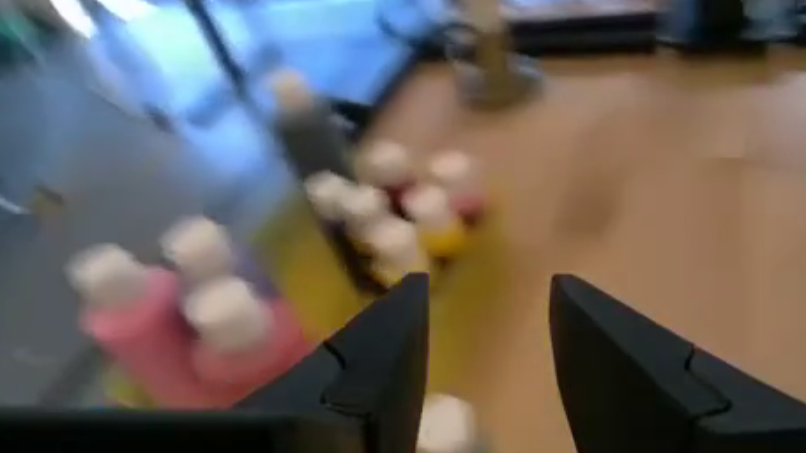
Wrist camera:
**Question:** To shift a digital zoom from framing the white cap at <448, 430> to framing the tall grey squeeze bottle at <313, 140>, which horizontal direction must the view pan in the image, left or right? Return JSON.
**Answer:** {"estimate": "left"}

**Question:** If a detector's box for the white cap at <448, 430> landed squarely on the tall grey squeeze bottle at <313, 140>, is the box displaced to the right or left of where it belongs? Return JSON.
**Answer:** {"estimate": "left"}

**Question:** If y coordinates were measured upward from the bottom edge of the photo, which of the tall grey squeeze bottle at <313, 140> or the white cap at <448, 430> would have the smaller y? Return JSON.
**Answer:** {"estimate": "the white cap"}

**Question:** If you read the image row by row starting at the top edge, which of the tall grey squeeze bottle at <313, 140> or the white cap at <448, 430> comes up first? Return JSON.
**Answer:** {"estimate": "the tall grey squeeze bottle"}

